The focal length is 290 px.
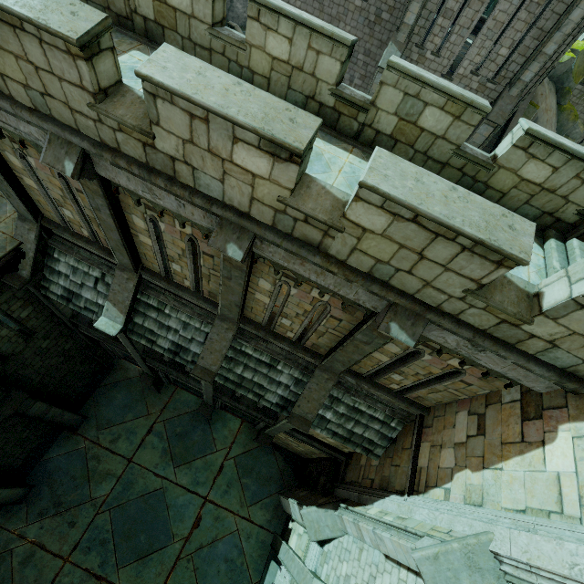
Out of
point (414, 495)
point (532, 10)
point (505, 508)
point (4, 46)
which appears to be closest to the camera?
point (4, 46)

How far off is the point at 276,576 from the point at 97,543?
8270 mm

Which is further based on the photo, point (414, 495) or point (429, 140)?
point (414, 495)

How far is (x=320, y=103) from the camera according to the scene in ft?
20.4

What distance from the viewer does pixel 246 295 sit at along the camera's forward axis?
7.34 m

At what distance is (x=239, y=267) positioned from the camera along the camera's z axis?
5965mm

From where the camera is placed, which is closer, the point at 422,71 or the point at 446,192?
the point at 446,192

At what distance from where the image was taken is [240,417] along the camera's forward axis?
16906 mm

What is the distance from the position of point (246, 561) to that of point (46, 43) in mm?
18938

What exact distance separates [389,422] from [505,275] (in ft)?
21.0

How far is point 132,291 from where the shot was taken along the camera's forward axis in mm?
8484

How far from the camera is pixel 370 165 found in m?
3.54

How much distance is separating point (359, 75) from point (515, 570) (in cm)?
2524

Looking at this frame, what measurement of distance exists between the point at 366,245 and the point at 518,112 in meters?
24.1

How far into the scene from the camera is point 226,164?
407 centimetres

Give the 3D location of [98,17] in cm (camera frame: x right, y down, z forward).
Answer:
(-243, -344, 366)

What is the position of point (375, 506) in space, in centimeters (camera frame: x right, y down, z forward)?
(236, 608, 826)

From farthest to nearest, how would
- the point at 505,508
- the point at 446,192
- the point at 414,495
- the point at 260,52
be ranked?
the point at 414,495 > the point at 260,52 > the point at 505,508 > the point at 446,192

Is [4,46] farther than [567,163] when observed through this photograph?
No

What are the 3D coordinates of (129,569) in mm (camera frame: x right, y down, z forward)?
(-7160, 12214, 12836)

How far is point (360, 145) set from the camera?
21.3ft

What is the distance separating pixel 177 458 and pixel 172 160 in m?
15.7

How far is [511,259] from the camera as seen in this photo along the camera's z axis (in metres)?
3.47
